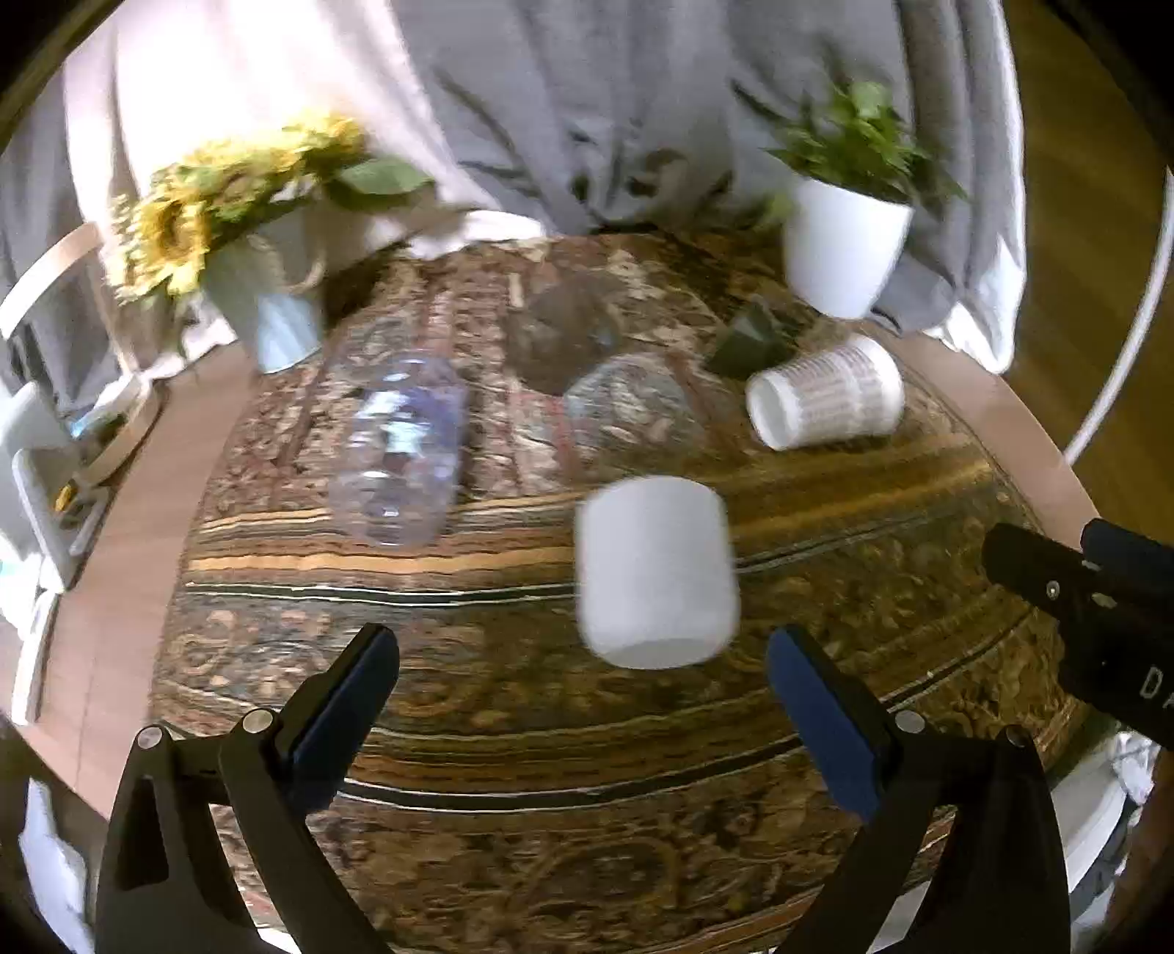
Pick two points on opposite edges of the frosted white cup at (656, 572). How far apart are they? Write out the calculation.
Actual span ≈ 6.4 cm
Edge pixels: (577, 575), (734, 570)
Span in the image = √((734 - 577)² + (575 - 570)²) = 157 px
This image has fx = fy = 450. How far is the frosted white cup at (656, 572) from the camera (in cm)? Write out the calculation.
Distance = focal length × actual span / span in the image = 450 × 6.4 / 157 = 18.3 cm
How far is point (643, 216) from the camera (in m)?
0.485
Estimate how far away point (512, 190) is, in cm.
48.1
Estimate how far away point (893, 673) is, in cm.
18.4
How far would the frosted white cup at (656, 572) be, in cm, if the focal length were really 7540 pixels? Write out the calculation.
Distance = focal length × actual span / span in the image = 7540 × 6.4 / 157 = 307.4 cm
